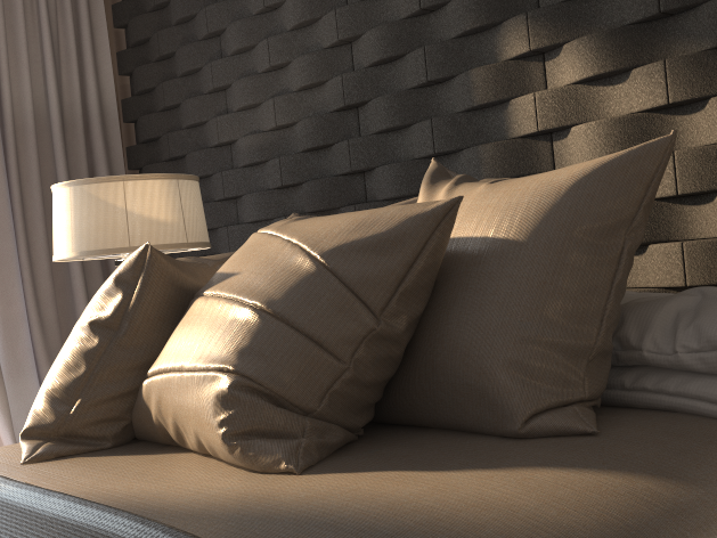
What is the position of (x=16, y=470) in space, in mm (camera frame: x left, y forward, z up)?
(588, 1850, -350)

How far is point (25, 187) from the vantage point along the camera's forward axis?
4.19m

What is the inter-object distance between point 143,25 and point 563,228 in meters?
2.96

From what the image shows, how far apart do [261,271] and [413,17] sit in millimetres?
1369

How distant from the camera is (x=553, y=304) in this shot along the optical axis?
1.59 metres

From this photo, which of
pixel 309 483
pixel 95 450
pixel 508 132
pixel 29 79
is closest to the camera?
pixel 309 483

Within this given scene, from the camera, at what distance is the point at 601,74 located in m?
2.25

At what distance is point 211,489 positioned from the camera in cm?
146

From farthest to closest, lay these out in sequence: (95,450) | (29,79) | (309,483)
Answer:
(29,79) > (95,450) > (309,483)

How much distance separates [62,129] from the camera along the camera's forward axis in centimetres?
425

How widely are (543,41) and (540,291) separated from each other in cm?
100

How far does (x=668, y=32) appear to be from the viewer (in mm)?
2137

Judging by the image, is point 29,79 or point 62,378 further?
point 29,79

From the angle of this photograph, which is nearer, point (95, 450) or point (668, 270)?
point (95, 450)

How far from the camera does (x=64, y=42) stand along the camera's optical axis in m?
4.37

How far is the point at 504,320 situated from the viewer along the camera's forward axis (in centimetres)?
159

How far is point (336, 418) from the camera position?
1.62 meters

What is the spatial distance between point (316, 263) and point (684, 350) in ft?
2.03

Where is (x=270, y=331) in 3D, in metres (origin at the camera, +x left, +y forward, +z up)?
(0.14, 1.61, -0.10)

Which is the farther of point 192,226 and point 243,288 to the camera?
point 192,226

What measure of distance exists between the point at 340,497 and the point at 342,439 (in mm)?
301

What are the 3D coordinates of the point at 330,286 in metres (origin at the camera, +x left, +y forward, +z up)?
(0.04, 1.63, -0.03)

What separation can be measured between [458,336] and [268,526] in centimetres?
53
